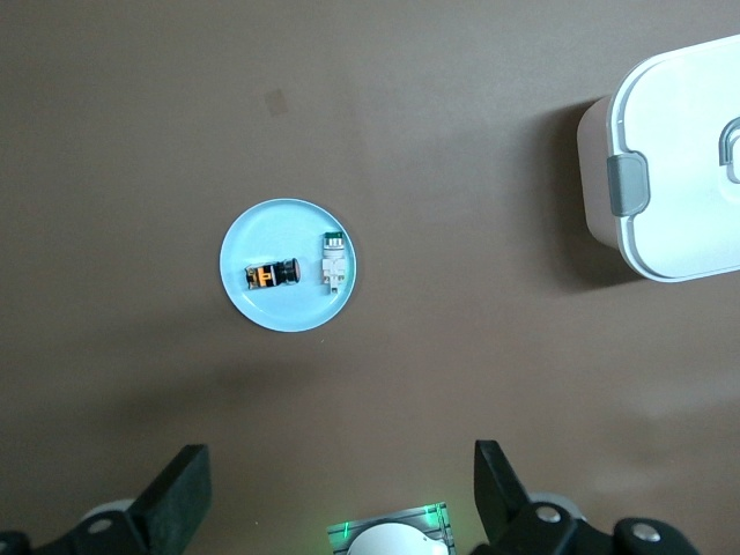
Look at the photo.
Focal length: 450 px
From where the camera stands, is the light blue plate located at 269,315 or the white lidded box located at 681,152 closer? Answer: the white lidded box
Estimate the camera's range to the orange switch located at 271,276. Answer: 0.613 m
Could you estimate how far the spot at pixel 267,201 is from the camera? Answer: 0.596 m
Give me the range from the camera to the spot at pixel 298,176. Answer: 0.600 m
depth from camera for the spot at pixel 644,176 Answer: 0.461 m
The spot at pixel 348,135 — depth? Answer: 0.590 m
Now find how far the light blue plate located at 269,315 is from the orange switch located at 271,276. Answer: 0.059 m
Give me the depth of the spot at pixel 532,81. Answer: 0.582 m
